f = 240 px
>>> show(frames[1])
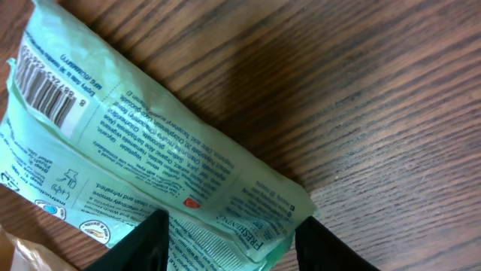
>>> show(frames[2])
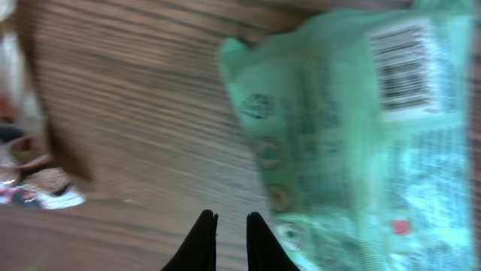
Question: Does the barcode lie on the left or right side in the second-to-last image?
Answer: left

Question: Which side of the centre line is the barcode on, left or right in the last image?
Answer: right

